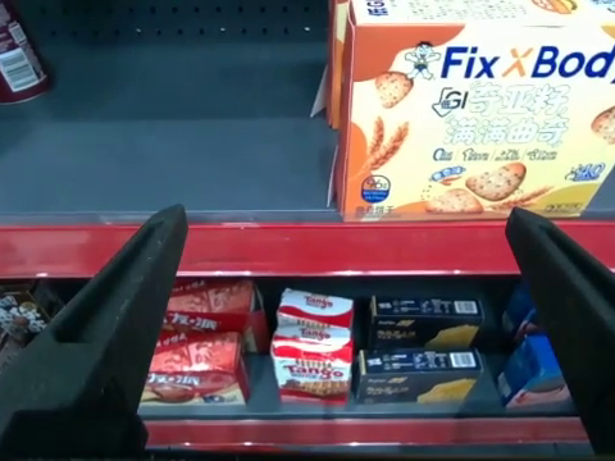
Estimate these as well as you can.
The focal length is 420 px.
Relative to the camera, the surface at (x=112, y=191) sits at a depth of 13.3 in.
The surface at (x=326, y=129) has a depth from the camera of 15.3 in.
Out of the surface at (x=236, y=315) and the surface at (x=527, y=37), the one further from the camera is the surface at (x=236, y=315).
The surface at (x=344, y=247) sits 12.9 in from the camera.
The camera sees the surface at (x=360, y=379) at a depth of 23.8 in.
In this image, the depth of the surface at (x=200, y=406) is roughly 25.5 in.
